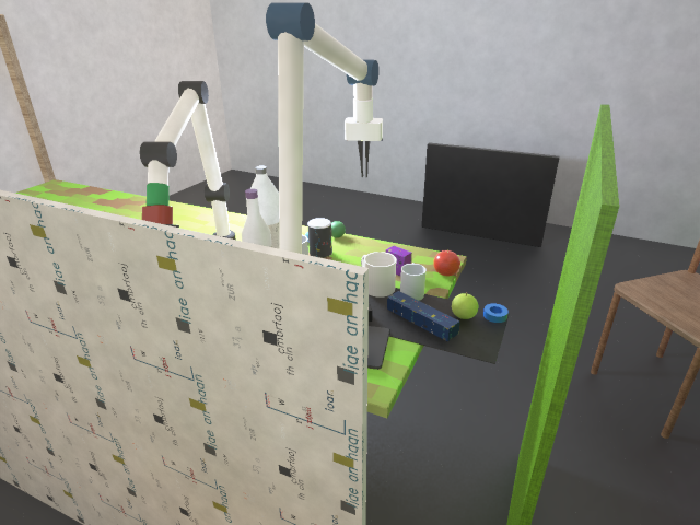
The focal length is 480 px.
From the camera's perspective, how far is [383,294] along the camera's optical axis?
1.303 meters

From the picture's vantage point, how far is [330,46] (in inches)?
42.25

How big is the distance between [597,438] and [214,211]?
1660mm

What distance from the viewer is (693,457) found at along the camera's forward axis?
177.1 centimetres

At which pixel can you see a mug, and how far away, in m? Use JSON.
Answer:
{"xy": [412, 282], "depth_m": 1.258}

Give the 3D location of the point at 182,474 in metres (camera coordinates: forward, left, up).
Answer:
(1.112, 0.390, -0.492)

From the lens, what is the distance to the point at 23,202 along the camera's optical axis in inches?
35.27

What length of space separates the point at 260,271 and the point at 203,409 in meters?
0.396

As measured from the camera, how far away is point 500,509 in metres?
1.598

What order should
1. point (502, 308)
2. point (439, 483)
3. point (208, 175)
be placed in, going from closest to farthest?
point (502, 308) < point (208, 175) < point (439, 483)

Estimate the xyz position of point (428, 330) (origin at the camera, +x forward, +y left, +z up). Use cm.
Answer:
(116.6, -19.1, -16.7)

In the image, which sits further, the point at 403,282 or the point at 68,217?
the point at 403,282

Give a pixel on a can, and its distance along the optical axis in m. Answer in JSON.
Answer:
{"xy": [319, 237], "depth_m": 1.471}

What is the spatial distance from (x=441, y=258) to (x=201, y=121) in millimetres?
783

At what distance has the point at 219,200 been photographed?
1.517 meters

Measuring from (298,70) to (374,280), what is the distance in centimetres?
56.8

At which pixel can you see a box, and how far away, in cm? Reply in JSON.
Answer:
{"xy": [423, 315], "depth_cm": 116.0}

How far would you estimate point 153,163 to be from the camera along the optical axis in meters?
1.098

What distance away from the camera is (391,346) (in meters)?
1.122

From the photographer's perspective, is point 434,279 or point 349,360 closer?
point 349,360
